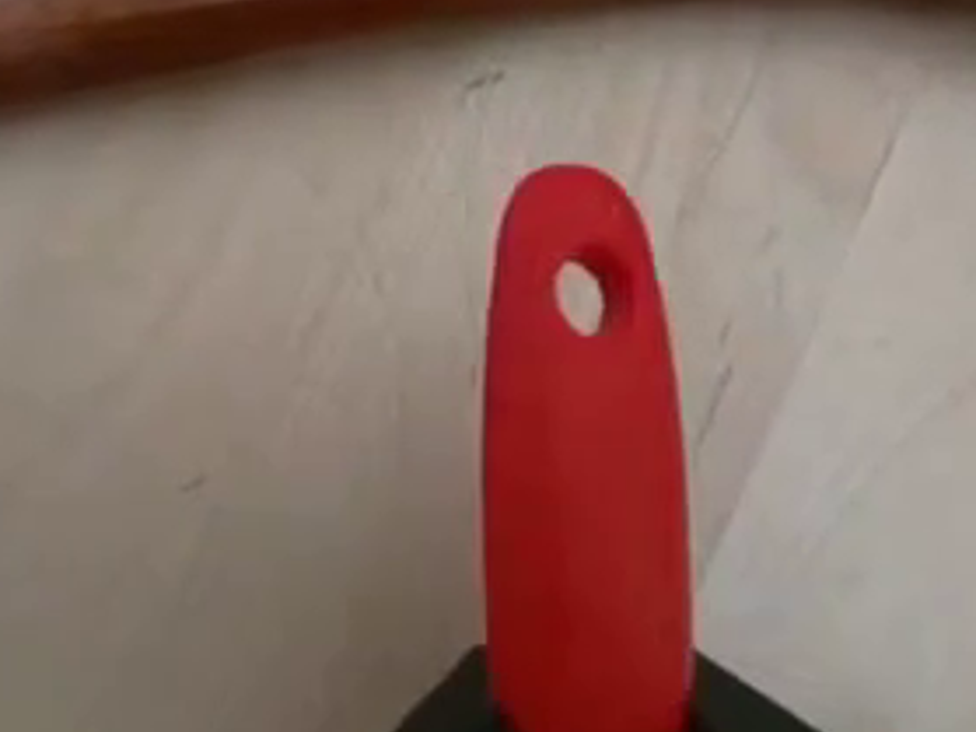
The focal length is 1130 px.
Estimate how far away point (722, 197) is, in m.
0.122
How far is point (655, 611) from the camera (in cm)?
8.6
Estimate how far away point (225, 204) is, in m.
0.117
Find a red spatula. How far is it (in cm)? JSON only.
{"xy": [585, 541], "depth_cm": 8.5}
